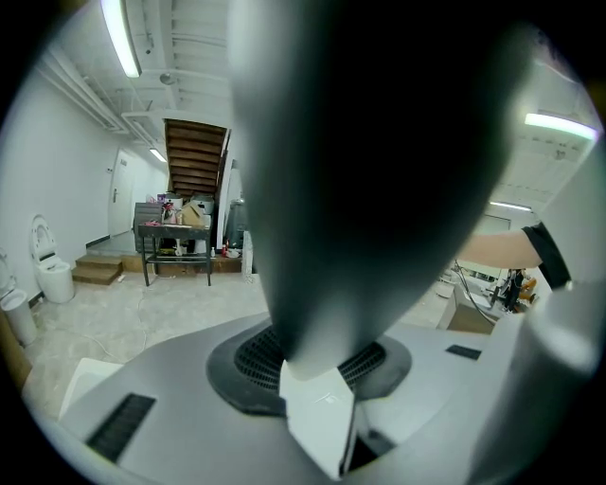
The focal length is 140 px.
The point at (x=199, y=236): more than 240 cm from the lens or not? No
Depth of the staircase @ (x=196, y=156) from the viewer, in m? Approx. 2.456 m
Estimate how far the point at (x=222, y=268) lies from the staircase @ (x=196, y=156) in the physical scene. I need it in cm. Approx. 257.0 cm
